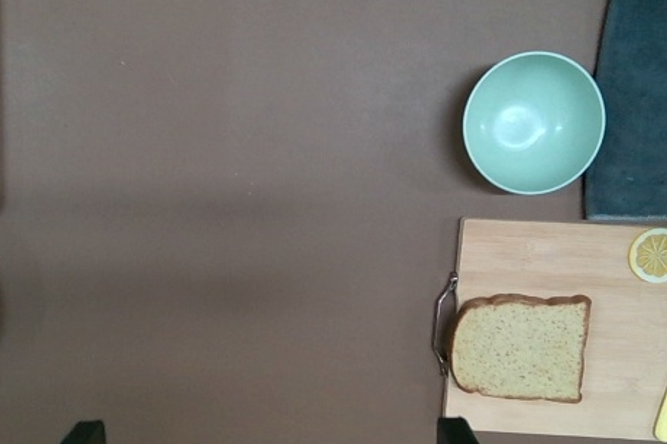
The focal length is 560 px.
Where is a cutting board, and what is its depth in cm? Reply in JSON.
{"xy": [536, 258], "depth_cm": 58.5}
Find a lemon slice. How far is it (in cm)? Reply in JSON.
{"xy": [659, 250], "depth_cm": 57.7}
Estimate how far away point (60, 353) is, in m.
0.625
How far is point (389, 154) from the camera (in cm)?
58.1
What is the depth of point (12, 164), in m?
0.593
